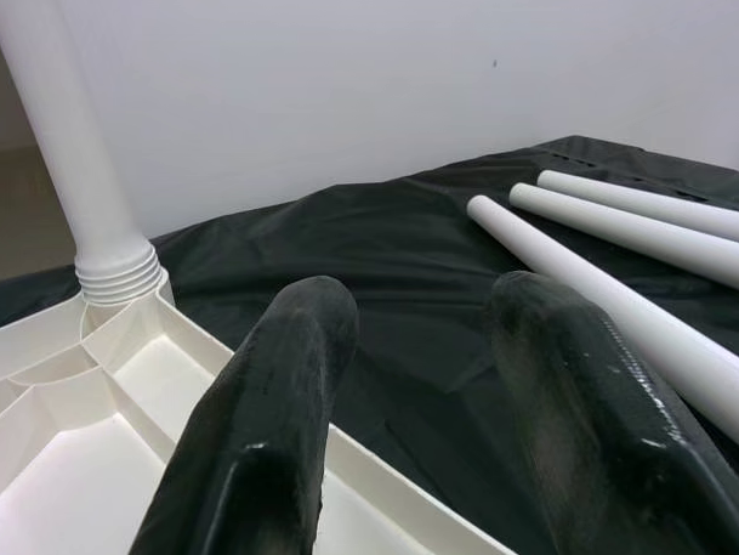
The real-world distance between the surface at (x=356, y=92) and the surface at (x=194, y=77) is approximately 0.171 meters.
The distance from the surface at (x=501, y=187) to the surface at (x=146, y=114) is 0.385 meters.
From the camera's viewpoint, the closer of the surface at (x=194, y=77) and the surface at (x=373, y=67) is the surface at (x=194, y=77).
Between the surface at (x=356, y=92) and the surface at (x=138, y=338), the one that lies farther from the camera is the surface at (x=356, y=92).
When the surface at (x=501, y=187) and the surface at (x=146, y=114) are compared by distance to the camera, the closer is the surface at (x=146, y=114).
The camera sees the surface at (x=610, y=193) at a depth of 0.487 meters.
